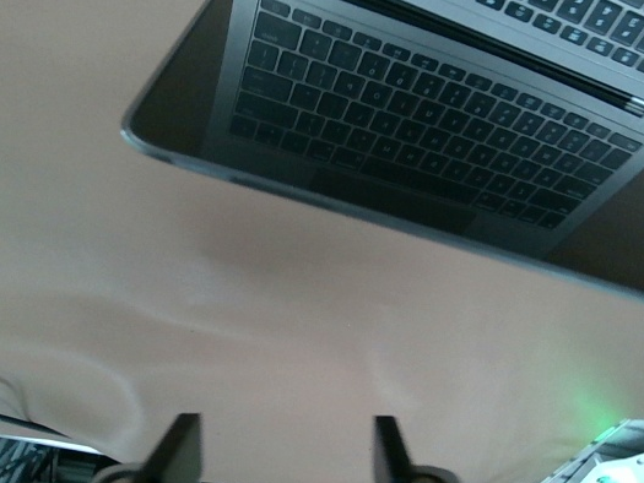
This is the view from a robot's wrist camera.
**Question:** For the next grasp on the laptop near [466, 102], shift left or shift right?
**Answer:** right

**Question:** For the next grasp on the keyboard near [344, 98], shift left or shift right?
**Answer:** right

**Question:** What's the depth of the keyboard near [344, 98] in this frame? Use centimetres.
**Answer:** around 29.6cm

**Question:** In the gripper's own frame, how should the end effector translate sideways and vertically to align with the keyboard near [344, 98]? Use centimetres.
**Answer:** 2.7cm to the right, 15.0cm up

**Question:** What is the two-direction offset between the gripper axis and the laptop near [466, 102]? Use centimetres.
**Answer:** 10.5cm to the right, 14.8cm up

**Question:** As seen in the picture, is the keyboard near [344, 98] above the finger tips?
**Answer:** yes

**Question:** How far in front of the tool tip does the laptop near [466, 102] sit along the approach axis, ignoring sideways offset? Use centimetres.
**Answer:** around 14.8cm

